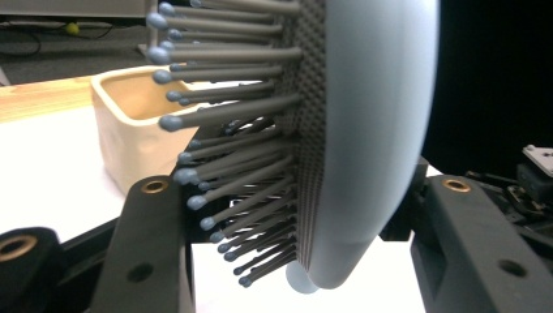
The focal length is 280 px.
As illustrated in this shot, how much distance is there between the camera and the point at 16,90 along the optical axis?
37.6 centimetres

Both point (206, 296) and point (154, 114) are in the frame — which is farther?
point (154, 114)

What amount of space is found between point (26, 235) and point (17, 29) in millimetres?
2147

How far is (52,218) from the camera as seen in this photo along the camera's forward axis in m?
0.26

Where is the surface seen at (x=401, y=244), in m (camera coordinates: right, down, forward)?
(0.160, 0.113, 0.364)

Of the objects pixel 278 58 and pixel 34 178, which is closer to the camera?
pixel 278 58

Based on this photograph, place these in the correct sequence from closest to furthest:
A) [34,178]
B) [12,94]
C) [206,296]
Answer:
[206,296], [34,178], [12,94]

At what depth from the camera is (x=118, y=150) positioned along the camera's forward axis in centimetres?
24.5

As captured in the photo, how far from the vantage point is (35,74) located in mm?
1341

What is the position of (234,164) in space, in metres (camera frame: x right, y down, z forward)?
(-0.011, 0.002, 0.074)

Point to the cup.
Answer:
(131, 131)

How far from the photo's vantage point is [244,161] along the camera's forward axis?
0.242ft

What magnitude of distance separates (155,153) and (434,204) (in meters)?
0.23

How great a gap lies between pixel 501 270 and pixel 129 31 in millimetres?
2285

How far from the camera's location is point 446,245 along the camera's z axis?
66mm

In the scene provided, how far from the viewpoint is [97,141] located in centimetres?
33.2

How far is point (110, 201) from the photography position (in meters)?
0.28

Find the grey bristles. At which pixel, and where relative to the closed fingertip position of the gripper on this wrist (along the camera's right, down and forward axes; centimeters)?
(235, 110), offset (-1.4, -0.6, -4.4)

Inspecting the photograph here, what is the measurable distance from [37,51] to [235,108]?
1952 mm
